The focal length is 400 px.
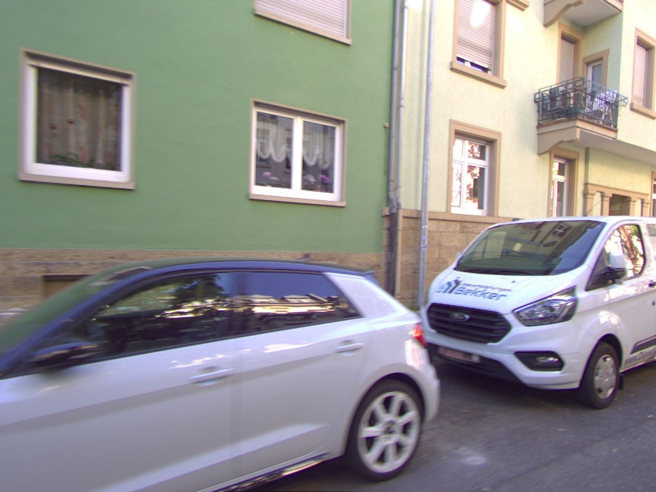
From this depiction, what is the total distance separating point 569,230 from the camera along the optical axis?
554cm

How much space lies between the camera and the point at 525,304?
4.11 metres

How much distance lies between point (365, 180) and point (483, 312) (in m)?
4.45

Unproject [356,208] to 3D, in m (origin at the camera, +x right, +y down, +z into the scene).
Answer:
(0.56, -0.70, 8.00)

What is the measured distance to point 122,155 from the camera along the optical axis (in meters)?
5.92

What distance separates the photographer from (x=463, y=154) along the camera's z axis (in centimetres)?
998

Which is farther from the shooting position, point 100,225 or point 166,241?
point 166,241

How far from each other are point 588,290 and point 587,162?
33.6 feet

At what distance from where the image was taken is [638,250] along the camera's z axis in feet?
15.7

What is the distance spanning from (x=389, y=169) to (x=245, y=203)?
3141 millimetres

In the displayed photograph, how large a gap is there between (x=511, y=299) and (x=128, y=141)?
537cm

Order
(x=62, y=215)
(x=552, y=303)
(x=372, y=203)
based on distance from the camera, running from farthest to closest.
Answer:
(x=372, y=203), (x=62, y=215), (x=552, y=303)

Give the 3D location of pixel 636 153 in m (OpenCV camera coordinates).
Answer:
(10.02, -2.88, 13.47)

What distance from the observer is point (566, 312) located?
3.87m

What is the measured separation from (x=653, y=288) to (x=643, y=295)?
375 millimetres

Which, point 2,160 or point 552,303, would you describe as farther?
point 2,160

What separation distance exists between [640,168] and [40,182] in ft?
57.2

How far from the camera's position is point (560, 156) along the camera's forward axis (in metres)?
12.2

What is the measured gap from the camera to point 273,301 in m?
3.73

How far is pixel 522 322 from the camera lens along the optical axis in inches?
153

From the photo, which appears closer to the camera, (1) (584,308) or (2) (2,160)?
(1) (584,308)

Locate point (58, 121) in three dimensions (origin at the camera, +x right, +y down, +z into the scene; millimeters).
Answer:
(-3917, -1733, 5753)

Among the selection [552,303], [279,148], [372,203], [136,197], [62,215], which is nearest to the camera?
[552,303]
